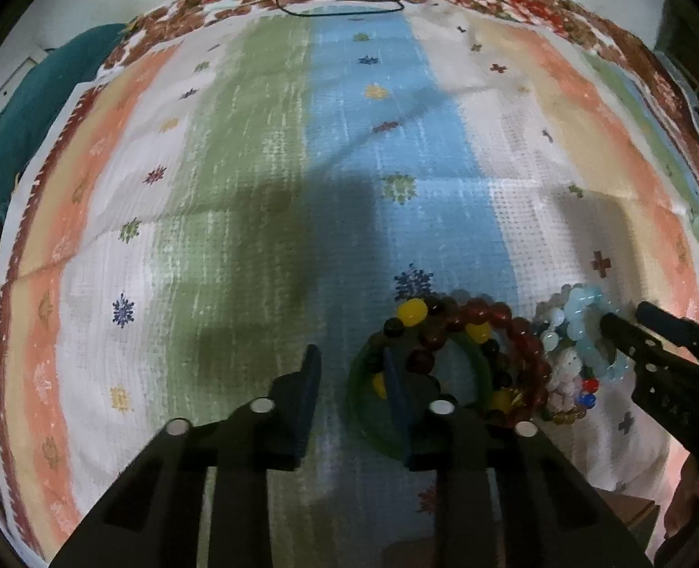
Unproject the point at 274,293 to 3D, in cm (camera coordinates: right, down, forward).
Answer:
(-4.0, 0.5, 14.7)

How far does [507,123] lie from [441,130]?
6.4 centimetres

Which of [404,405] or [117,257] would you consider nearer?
[404,405]

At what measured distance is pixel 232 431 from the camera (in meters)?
0.061

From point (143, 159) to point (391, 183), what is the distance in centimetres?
21.8

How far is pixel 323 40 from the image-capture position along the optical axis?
0.233m

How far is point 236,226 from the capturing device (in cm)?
16.1

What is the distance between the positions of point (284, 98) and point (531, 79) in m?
0.274

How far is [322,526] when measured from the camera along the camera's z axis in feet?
0.343

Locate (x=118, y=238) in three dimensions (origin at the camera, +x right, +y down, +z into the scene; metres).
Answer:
(-0.176, -0.034, 0.161)

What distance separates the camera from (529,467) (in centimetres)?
4.7

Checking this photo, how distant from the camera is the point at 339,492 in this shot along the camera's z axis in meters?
0.113

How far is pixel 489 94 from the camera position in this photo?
0.188 metres

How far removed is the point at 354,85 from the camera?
0.201 meters

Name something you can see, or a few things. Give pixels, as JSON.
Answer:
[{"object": "yellow-and-dark bead bracelet", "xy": [413, 314]}, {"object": "green bangle", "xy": [485, 373]}]

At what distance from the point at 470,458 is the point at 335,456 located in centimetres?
8.6

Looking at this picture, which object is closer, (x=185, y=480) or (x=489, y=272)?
(x=185, y=480)
